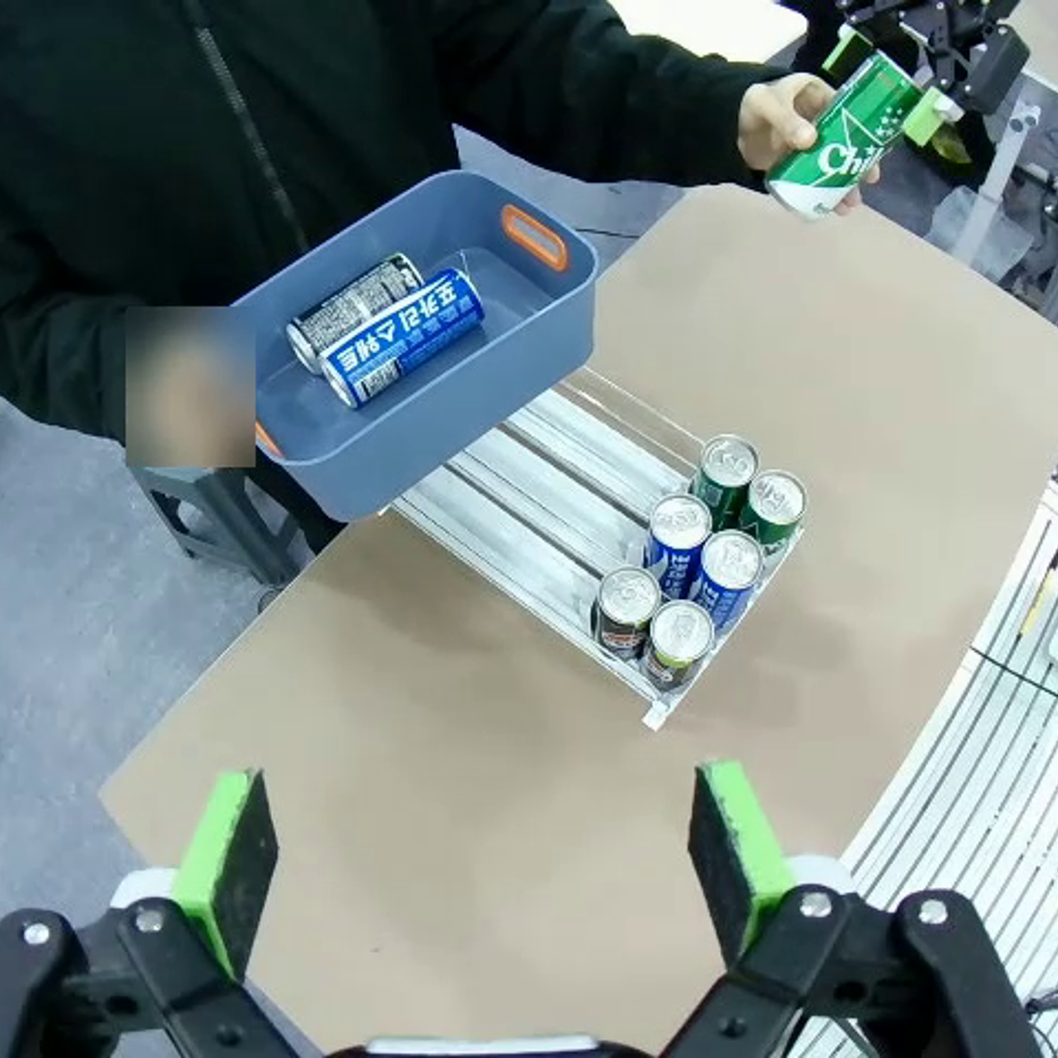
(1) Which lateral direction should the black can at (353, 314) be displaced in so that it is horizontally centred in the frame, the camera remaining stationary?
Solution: Right
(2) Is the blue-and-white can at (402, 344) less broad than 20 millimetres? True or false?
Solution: False
